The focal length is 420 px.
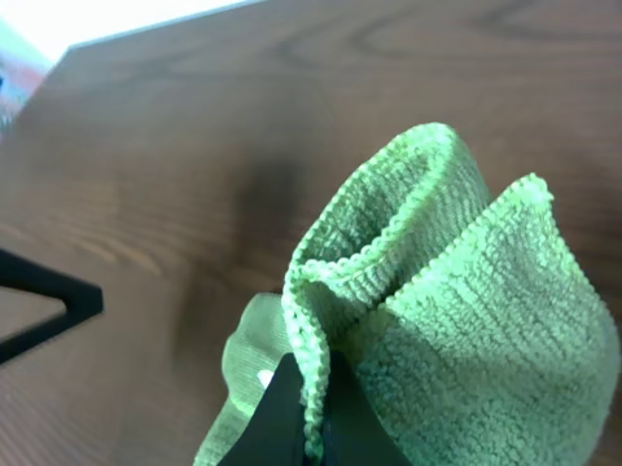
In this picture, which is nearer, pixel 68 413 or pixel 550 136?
pixel 550 136

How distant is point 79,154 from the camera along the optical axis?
50.5cm

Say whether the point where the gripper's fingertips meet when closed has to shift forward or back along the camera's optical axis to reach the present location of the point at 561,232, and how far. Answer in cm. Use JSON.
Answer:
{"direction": "forward", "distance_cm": 12.3}

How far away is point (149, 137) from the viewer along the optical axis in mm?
450

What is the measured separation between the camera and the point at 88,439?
28.7 centimetres

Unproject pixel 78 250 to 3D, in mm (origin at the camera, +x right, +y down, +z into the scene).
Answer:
(-226, 17, 405)

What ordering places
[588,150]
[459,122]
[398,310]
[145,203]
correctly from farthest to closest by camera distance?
[145,203], [459,122], [588,150], [398,310]

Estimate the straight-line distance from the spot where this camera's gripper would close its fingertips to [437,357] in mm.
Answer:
31

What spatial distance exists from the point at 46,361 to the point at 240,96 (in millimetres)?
292

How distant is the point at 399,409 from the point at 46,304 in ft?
1.292

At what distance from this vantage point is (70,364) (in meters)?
0.332

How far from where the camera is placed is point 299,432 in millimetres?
64

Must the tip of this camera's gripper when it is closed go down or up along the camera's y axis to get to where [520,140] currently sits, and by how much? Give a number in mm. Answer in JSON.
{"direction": "up", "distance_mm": 90}

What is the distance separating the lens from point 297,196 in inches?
12.28

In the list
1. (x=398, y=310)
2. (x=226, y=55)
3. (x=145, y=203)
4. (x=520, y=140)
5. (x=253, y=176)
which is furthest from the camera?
(x=226, y=55)

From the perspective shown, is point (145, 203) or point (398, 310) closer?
point (398, 310)

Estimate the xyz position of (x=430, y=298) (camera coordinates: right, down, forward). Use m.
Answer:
(0.027, 0.015, 0.096)

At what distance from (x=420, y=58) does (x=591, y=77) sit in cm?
11.9

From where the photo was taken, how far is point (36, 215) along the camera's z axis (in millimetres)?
478

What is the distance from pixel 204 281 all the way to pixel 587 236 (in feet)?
0.797

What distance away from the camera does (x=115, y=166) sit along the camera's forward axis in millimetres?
451

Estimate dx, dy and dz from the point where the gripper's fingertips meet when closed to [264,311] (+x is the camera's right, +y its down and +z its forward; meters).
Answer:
(-0.027, 0.013, 0.159)

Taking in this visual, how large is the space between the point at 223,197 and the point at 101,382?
0.167 meters

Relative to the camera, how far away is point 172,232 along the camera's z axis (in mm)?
355

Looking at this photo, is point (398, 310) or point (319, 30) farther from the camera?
point (319, 30)

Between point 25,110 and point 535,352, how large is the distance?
2.623ft

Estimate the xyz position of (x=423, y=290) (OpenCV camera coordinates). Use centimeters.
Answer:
(2.5, 1.3, 9.6)
